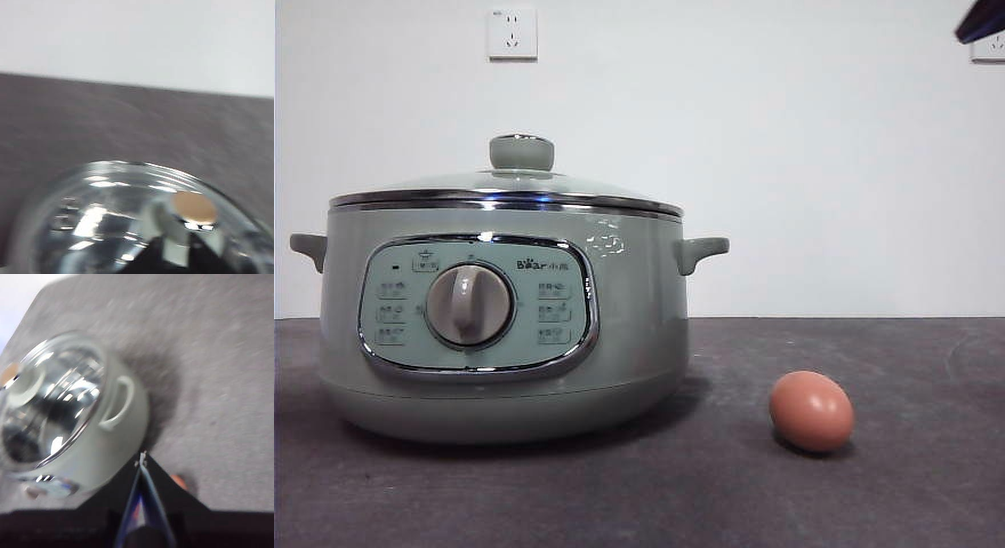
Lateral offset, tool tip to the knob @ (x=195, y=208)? Maybe 1.4 cm right.
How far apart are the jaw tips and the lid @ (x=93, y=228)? I estimate 22.1 cm.
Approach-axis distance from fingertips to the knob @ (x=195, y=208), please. That'd be 13.9 cm.
